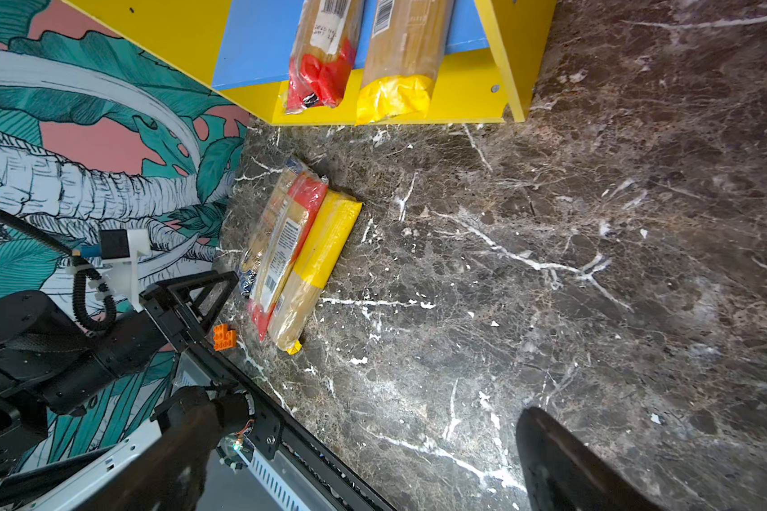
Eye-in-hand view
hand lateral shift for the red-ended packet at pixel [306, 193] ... left by 0.099 m
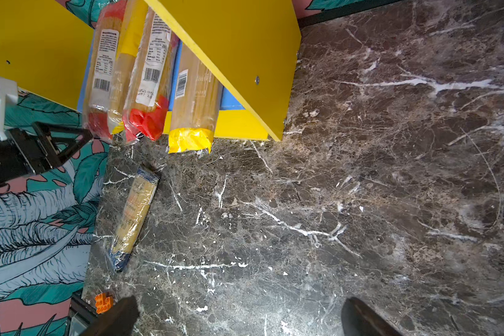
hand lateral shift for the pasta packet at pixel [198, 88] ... left by 0.057 m
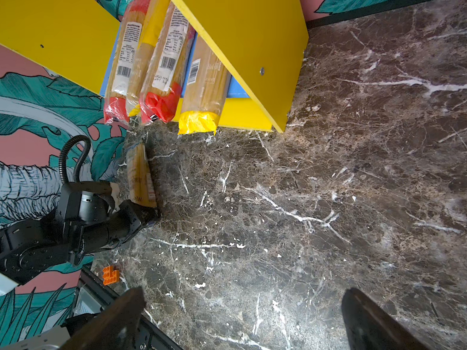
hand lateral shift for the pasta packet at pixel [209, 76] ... left by 0.052 m
